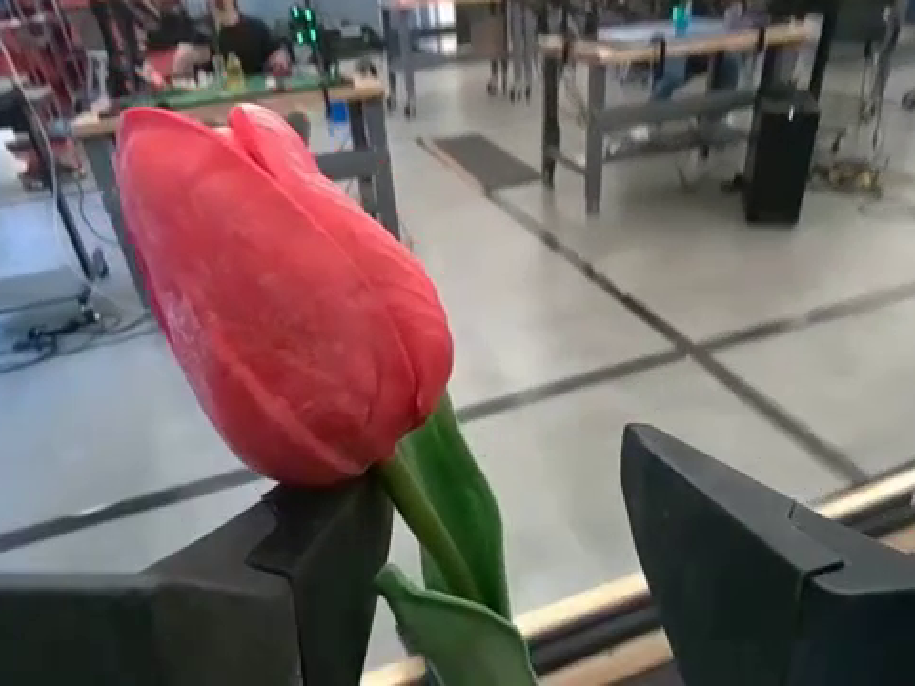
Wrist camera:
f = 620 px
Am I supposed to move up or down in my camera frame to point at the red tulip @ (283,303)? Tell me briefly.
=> Up in the wrist-cam view.
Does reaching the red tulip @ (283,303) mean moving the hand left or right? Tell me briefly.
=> Looks like left.
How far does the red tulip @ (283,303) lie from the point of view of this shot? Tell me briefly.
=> Roughly 7.7 cm from the viewpoint.
